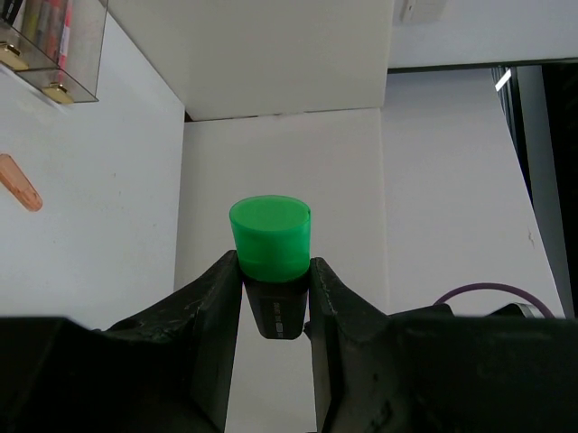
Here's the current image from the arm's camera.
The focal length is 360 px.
[request] the camera and the surface at (313, 115) more than 600 mm apart?
[reply] Yes.
[request] Quick sanity check: the surface at (75, 87) more than 1000 mm out from the camera?
[reply] No.
[request] I'd like the distance from the camera to the surface at (536, 387). Answer in a sentence.
[reply] Seen from the camera, the surface at (536, 387) lies at a depth of 30 mm.
[request] whether the surface at (162, 197) is farther from the viewer than the surface at (13, 75)
[reply] Yes.
[request] What's the distance from my viewpoint to the surface at (162, 13)? Answer in a sentence.
[reply] The distance from the camera to the surface at (162, 13) is 664 mm.
[request] The surface at (536, 387) is how far from the surface at (7, 342)? Answer in a sentence.
[reply] Between the surface at (7, 342) and the surface at (536, 387), the distance is 48 mm.
[request] Please compute the straight-line distance between the surface at (313, 115) and the surface at (162, 13). Answer in a sentence.
[reply] Measured in 3D, the distance from the surface at (313, 115) to the surface at (162, 13) is 473 mm.
